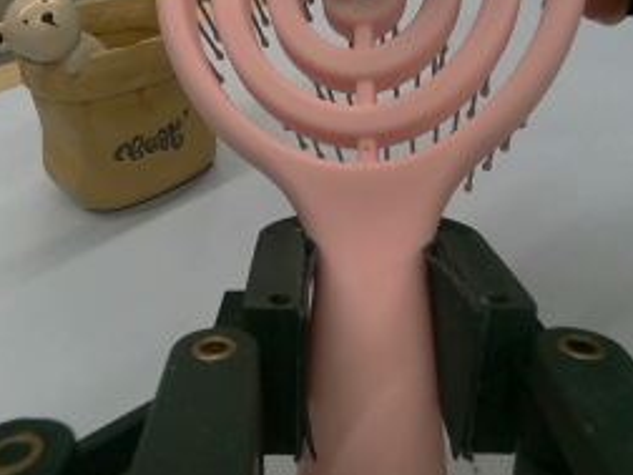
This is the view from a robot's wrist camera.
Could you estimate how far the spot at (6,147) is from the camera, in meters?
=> Its depth is about 0.312 m.
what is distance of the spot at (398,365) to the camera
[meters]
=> It's about 0.080 m away.
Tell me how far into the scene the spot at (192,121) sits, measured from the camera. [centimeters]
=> Approximately 25.8 cm.
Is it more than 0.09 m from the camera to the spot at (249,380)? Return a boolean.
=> false
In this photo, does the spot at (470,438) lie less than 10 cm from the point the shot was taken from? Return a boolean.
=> true
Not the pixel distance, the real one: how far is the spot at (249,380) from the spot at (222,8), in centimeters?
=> The distance is about 5.8 cm.
